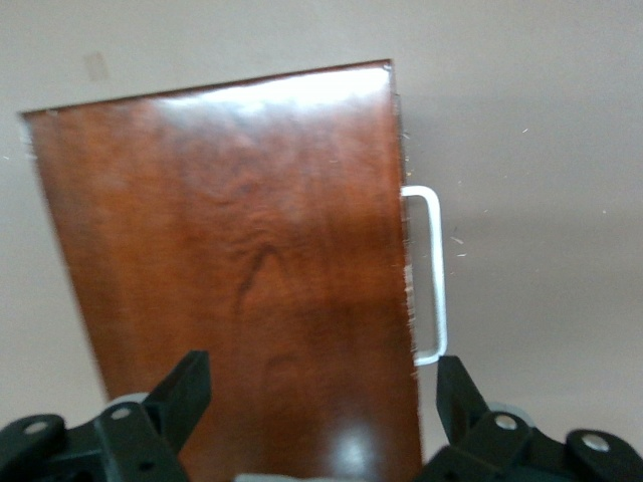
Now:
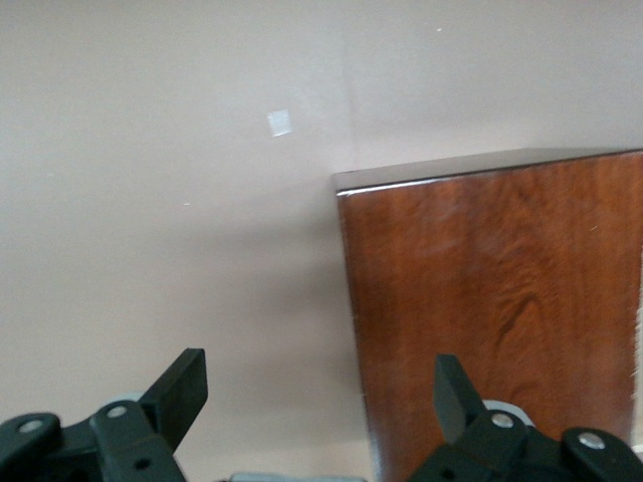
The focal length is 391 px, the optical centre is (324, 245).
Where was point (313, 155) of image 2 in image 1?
hidden
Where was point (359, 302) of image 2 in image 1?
[67, 249]
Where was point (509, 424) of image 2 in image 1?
on the gripper
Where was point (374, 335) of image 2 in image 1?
[91, 290]
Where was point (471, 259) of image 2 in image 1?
[188, 199]
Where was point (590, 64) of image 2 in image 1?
out of view
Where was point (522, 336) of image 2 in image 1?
[266, 297]
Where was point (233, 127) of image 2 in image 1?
[46, 71]
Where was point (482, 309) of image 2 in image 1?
[212, 262]
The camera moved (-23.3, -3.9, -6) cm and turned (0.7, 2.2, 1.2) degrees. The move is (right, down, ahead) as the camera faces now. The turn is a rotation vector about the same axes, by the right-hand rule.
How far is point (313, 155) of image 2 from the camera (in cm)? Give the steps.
In image 1: hidden, so can't triangulate
Estimated depth ≈ 51.5 cm
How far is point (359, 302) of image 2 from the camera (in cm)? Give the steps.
In image 1: (67, 249)
Lens distortion: small
With the camera's turn undone = (67, 249) rotated by (-0.7, -2.2, -1.2) degrees = (45, 260)
Shift in x = 45 - 359 = -314 px
Pixels from centre = 45 - 324 = -279 px
Depth = (focal length × move right - pixels from centre × move ahead) / shift = (391 × (-23.3) - (-279) × (-6)) / (-314) = (-9110.3 - 1674) / (-314) = -10784.3 / (-314) = 34.3 cm
